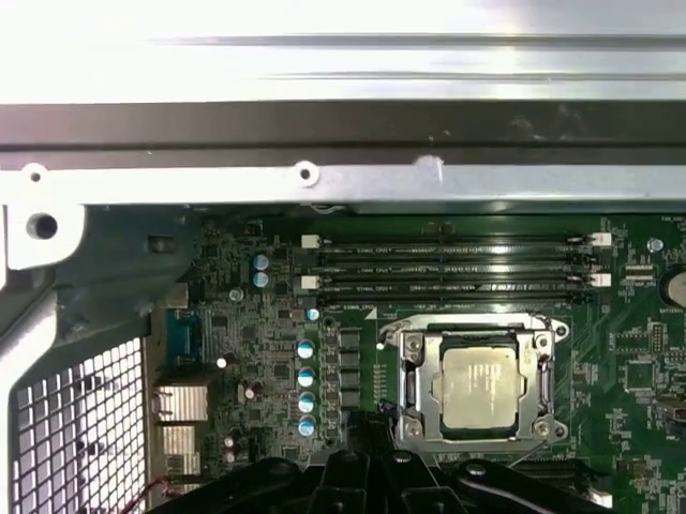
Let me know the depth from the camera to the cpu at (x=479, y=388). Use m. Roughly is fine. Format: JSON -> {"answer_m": 0.22}
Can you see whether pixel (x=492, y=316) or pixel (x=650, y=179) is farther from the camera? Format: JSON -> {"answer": "pixel (x=492, y=316)"}
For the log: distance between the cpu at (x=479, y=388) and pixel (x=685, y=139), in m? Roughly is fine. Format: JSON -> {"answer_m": 0.17}
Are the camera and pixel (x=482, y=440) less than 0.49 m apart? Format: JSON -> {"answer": true}
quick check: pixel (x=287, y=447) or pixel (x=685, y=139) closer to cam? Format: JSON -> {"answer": "pixel (x=685, y=139)"}
